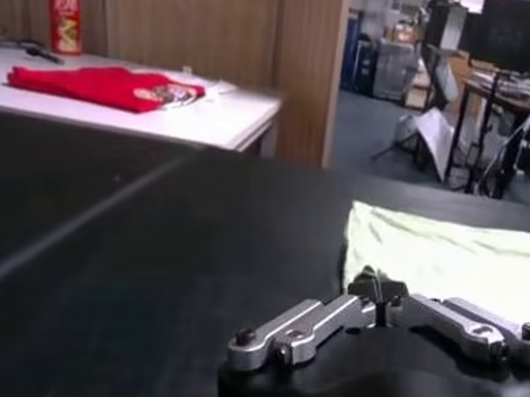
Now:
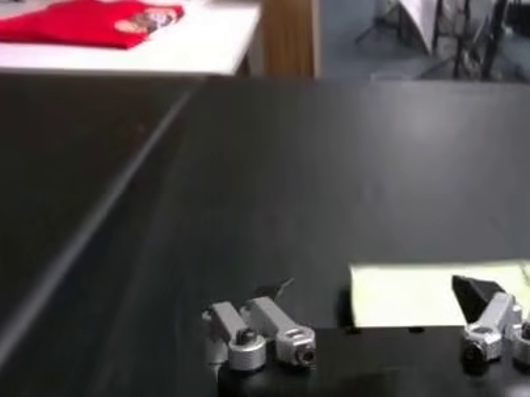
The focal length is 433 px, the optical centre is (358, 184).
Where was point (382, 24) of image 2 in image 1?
[399, 147]
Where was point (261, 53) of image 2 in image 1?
[275, 143]
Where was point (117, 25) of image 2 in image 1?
[136, 92]
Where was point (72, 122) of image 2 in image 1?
[50, 163]
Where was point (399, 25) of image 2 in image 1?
[415, 151]
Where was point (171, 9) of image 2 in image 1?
[192, 88]
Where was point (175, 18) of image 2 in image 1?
[194, 96]
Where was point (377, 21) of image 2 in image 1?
[395, 144]
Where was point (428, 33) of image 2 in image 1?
[442, 162]
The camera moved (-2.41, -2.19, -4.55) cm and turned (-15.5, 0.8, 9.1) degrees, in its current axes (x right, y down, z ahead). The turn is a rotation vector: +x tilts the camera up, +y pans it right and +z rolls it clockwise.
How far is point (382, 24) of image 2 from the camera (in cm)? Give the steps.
In image 1: (399, 147)
Lens distortion: small
With the camera's turn undone = (399, 147) rotated by (15.5, -0.8, -9.1) degrees = (379, 18)
Parallax in y = 18 − 24 = -6 px, too small to triangulate
Depth ≈ 368.0 cm
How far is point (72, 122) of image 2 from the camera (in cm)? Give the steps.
In image 1: (50, 163)
Lens distortion: small
With the camera's turn undone = (50, 163) rotated by (15.5, -0.8, -9.1) degrees = (21, 94)
Parallax in x = 21 − 72 = -51 px
Pixels from centre = 21 − 358 = -337 px
Depth = (focal length × move right − pixels from centre × move ahead) / parallax = (433 × (-2.41) − (-337) × (-4.55)) / (-51) = (-1043.53 − 1533.35) / (-51) = -2576.88 / (-51) = 50.5 cm
